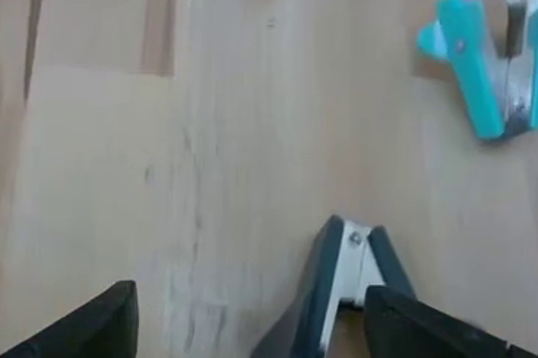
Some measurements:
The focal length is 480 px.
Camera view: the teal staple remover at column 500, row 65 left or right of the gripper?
right

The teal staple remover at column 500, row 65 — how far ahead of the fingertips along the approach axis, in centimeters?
7.6

